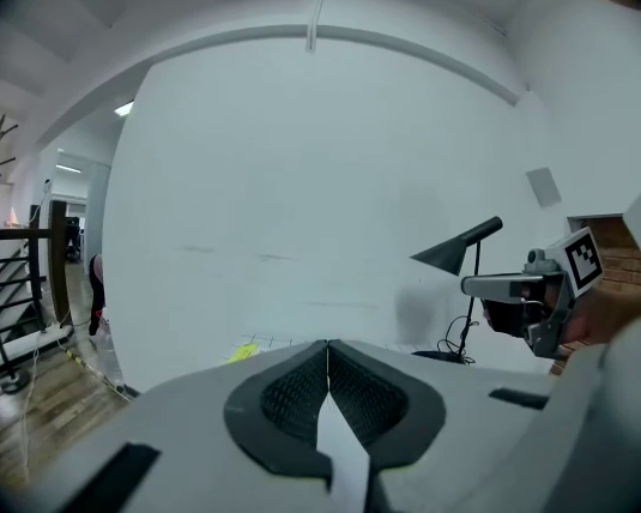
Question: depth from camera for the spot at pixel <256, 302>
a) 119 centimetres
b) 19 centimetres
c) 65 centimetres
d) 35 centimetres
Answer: c) 65 centimetres

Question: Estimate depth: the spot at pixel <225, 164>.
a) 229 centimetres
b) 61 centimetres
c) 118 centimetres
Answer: b) 61 centimetres

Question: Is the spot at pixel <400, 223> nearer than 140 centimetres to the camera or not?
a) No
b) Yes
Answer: b) Yes

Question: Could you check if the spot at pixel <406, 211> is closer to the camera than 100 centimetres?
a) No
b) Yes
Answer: b) Yes

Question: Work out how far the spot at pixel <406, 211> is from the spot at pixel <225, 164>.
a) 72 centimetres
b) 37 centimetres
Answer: a) 72 centimetres

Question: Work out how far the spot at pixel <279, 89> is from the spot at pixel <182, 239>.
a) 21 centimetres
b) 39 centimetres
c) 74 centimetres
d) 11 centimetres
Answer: c) 74 centimetres

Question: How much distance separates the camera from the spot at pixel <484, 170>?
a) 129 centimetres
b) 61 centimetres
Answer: b) 61 centimetres

